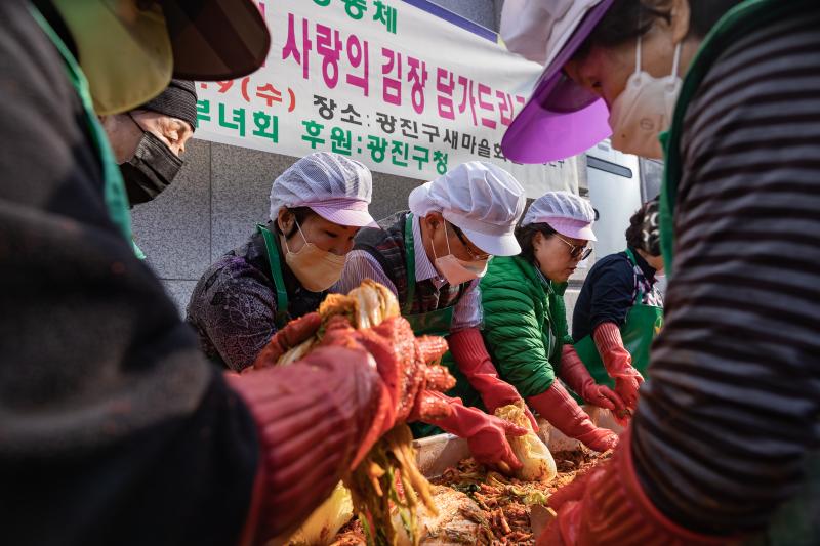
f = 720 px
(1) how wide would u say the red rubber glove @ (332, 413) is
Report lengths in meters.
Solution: 0.153 meters
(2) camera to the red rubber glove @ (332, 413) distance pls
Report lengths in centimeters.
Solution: 73.4 centimeters
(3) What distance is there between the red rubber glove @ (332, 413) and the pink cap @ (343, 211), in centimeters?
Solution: 97.2 centimeters
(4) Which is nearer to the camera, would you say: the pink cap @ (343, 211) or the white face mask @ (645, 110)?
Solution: the white face mask
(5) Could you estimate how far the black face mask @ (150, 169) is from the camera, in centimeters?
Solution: 154.1 centimeters
